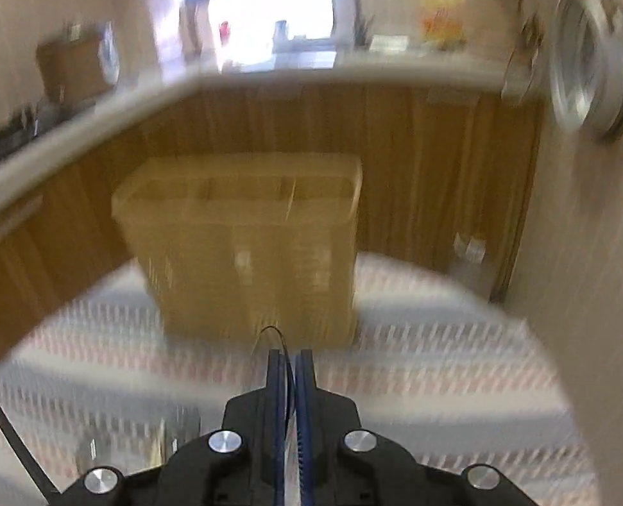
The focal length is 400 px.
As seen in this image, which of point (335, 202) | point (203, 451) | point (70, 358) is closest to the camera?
point (203, 451)

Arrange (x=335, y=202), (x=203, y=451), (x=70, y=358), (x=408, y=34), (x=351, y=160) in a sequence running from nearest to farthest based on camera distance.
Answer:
(x=203, y=451), (x=335, y=202), (x=70, y=358), (x=351, y=160), (x=408, y=34)

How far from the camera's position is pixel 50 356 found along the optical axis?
1.122 feet

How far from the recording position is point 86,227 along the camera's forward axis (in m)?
0.81

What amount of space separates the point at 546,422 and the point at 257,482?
0.30 meters

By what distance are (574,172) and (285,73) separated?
80.8 cm

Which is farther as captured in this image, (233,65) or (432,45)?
(432,45)

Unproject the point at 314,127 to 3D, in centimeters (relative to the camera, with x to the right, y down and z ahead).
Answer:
(1.2, -37.7, 114.7)

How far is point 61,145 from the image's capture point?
688mm

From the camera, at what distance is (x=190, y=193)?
33.0cm

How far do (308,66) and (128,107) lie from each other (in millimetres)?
502

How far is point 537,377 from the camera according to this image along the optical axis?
11.62 inches

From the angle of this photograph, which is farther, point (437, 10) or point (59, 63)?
point (437, 10)

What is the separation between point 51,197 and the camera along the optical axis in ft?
2.28

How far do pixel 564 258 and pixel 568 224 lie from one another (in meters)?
0.08

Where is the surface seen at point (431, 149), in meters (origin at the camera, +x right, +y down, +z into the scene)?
(0.347, -0.301, 1.081)

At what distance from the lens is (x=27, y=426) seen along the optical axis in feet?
0.90

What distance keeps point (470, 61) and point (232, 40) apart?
111.3 centimetres

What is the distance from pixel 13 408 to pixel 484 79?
1.15 m

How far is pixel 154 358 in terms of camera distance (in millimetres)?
341

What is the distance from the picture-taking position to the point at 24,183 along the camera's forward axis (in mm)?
610

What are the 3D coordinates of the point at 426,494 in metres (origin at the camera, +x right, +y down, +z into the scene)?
(0.022, 0.044, 0.061)
